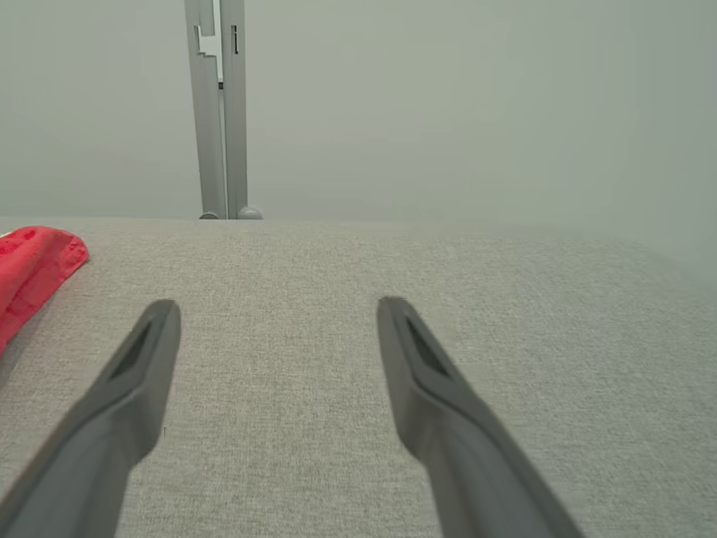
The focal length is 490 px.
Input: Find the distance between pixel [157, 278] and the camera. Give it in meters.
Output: Approximately 0.329 m.
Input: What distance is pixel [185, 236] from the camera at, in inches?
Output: It's about 15.9 in away.
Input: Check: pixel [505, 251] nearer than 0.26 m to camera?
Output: nope
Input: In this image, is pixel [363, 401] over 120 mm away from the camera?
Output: yep
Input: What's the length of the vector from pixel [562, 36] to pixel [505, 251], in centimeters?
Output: ~41.9 cm
